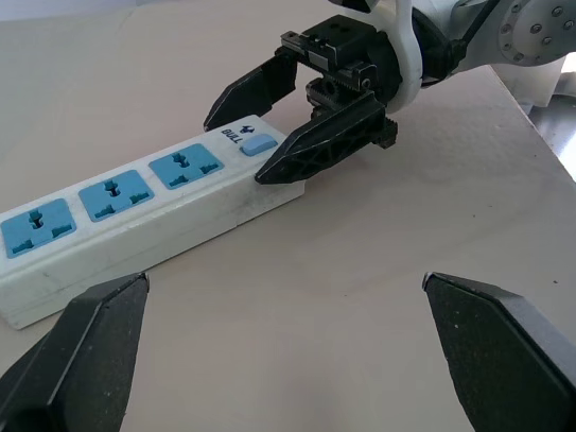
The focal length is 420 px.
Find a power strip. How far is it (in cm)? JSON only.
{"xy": [129, 218], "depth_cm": 20.7}
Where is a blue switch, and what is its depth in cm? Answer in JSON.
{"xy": [259, 143], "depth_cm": 23.5}
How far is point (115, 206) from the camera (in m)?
0.21
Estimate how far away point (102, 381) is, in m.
0.07
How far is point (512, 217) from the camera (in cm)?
23.4
